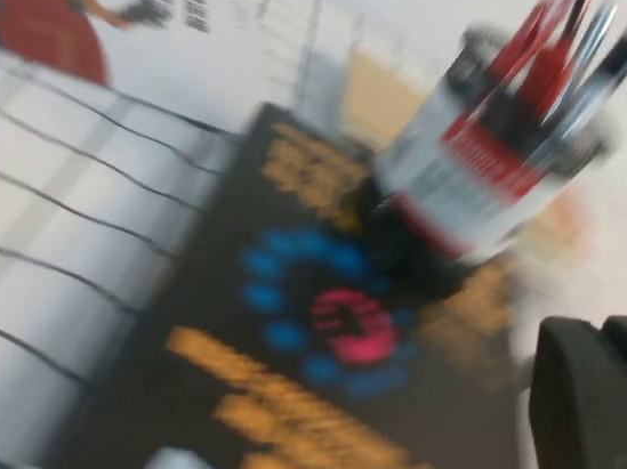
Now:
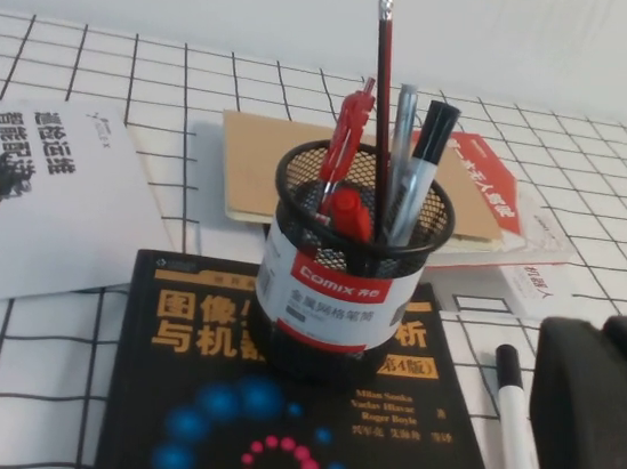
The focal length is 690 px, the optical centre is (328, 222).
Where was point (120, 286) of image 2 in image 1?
[224, 132]
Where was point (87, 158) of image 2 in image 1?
[220, 29]
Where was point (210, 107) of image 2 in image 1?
[332, 45]
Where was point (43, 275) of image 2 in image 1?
[161, 92]
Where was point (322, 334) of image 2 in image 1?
[437, 217]
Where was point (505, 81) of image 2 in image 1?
hidden
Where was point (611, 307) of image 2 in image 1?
out of view
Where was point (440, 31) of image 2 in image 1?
hidden
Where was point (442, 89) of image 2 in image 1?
hidden
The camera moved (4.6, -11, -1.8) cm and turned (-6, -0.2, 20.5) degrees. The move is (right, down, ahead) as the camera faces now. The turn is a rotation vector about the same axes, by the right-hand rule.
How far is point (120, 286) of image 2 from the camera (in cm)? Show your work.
In image 1: (224, 132)
Lens distortion: small
Without the rotation = (224, 132) rotated by (6, 0.2, -20.5) degrees = (187, 102)
Parallax in y = 102 − 286 = -184 px
Pixels from centre = 102 − 222 = -120 px
Depth = (focal length × move down − pixels from centre × move ahead) ÷ parallax = (690 × (-11) − (-120) × (-1.8)) ÷ (-184) = (-7590 − 216) ÷ (-184) = -7806 ÷ (-184) = 42.4 cm
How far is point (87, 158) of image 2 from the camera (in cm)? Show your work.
In image 1: (220, 29)
Lens distortion: small
Without the rotation = (220, 29) rotated by (6, 0.2, -20.5) degrees = (143, 2)
Parallax in y = 2 − 158 = -156 px
Pixels from centre = 2 − 222 = -220 px
Depth = (focal length × move down − pixels from centre × move ahead) ÷ parallax = (690 × (-11) − (-220) × (-1.8)) ÷ (-156) = (-7590 − 396) ÷ (-156) = -7986 ÷ (-156) = 51.2 cm
